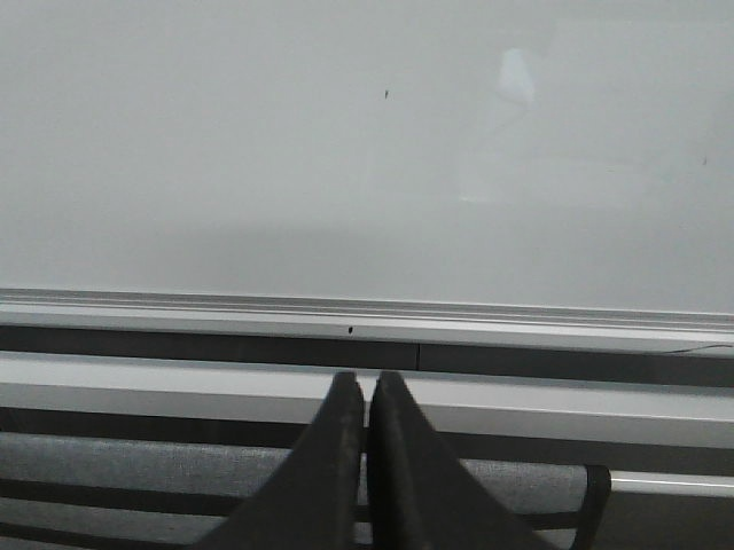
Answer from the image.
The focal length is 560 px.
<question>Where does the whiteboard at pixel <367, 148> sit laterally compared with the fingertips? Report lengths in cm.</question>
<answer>Right 0.2 cm.</answer>
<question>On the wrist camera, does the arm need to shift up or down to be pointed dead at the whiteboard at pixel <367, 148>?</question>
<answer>Up.</answer>
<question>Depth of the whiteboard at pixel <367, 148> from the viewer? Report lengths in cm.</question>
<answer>20.6 cm.</answer>
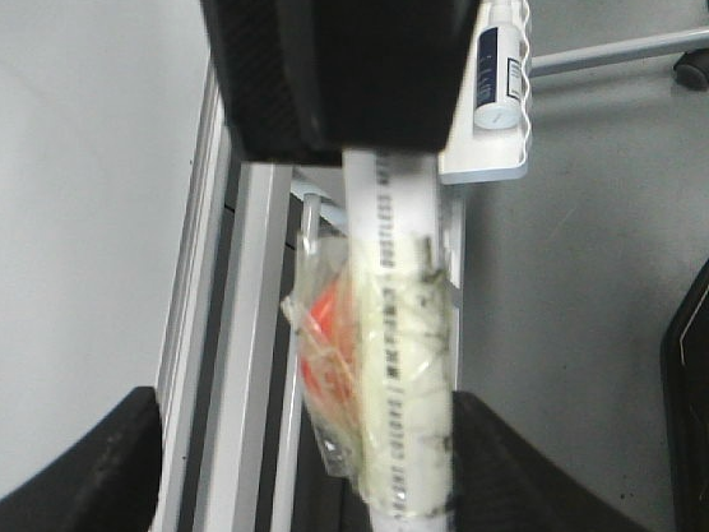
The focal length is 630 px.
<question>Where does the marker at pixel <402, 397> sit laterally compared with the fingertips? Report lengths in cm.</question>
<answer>Right 1.6 cm.</answer>
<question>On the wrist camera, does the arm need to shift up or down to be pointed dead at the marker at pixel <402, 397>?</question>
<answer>Up.</answer>
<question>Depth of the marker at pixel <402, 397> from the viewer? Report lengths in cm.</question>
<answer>9.8 cm.</answer>
